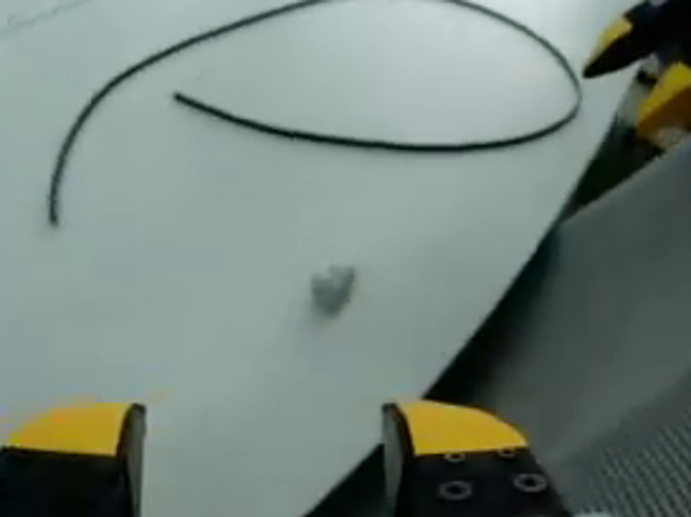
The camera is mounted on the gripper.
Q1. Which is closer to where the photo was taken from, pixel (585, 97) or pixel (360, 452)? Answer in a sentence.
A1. Comparing pixel (585, 97) and pixel (360, 452), the smaller distance from the camera belongs to pixel (360, 452).

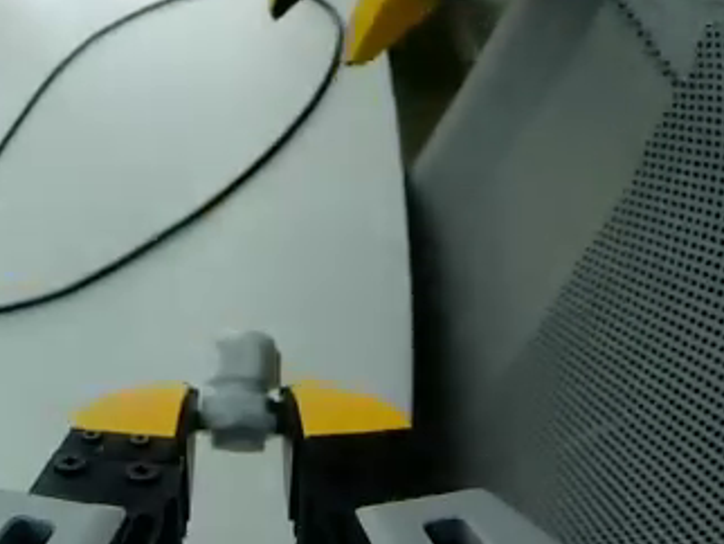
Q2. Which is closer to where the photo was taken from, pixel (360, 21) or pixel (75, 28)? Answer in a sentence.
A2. Comparing pixel (360, 21) and pixel (75, 28), the smaller distance from the camera belongs to pixel (360, 21).

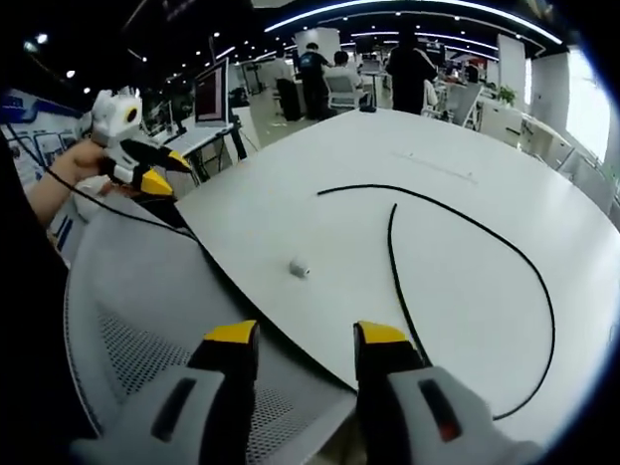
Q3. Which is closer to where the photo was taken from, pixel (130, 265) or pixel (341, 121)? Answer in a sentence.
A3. Comparing pixel (130, 265) and pixel (341, 121), the smaller distance from the camera belongs to pixel (130, 265).

